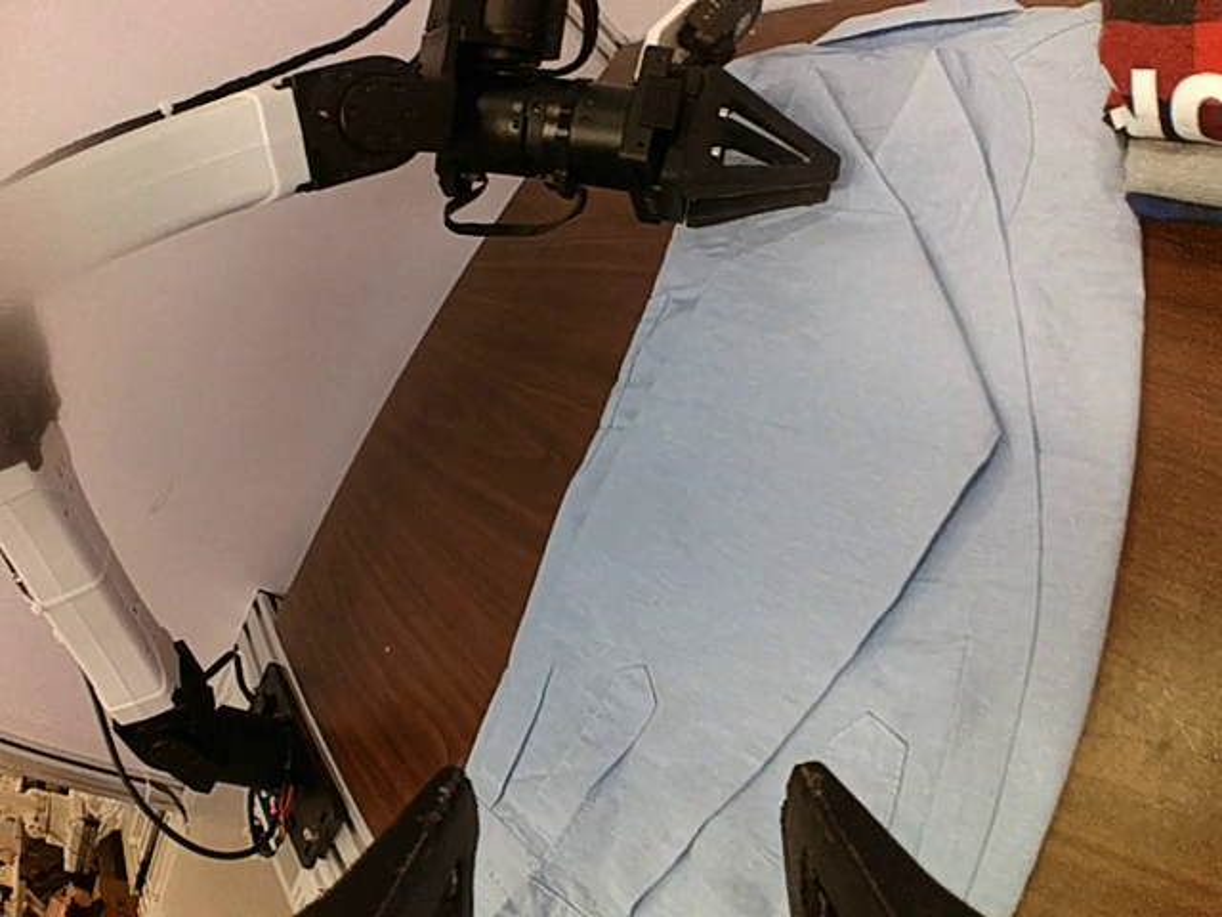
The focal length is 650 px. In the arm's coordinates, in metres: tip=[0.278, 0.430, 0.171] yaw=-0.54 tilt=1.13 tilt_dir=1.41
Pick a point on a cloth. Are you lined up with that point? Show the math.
Cloth: at (833, 549)
Spot straight below the gripper: (893, 795)
Error right in the image ≈ -0.010 m
Error up in the image ≈ 0.098 m
Image right, in the arm's axes = (cos(yaw), sin(yaw)) = (cos(-0.54), sin(-0.54)) = (0.858, -0.514)
Image up, in the arm's axes = (-sin(yaw), cos(yaw)) = (0.514, 0.858)
Move = error right · image right + error up · image up = -0.010 · (0.858, -0.514) + 0.098 · (0.514, 0.858) = (0.042, 0.089) m
Target = tip + move = (0.278, 0.430) + (0.042, 0.089) = (0.320, 0.519) m
Length of the move = √(0.042² + 0.089²) = 0.098 m
Lined up (within 0.02 m)? 0.098 ≥ 0.02, so no
